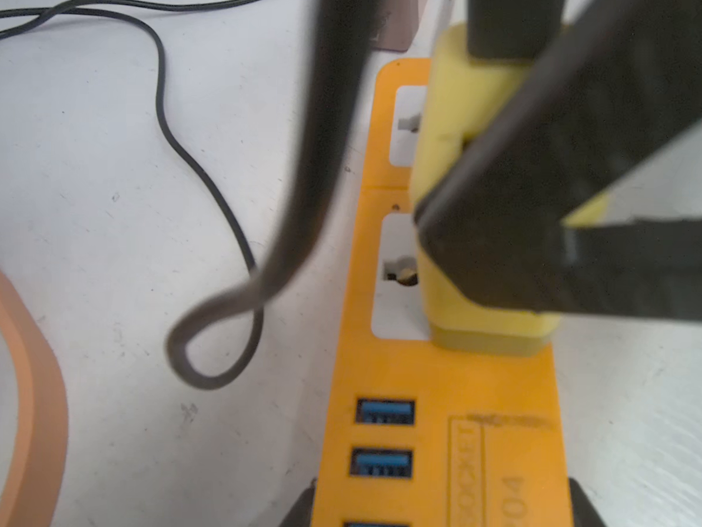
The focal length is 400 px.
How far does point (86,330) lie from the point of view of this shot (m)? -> About 0.138 metres.
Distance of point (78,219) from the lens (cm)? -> About 16.0 centimetres.
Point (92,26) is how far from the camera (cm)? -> About 22.4 centimetres.
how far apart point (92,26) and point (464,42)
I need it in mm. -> About 238 millimetres.
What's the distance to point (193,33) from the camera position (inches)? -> About 8.3 inches.
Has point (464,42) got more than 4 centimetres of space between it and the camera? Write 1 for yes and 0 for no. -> 1
